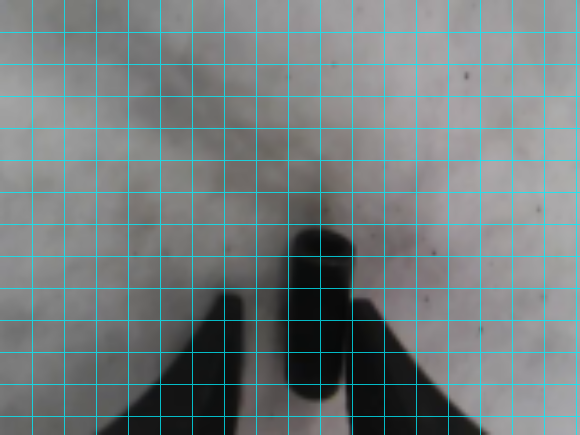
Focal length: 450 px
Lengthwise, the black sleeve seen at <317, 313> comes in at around 4.7 cm.
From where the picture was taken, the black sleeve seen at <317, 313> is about 11.3 cm away.
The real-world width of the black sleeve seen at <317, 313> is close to 1.6 cm.
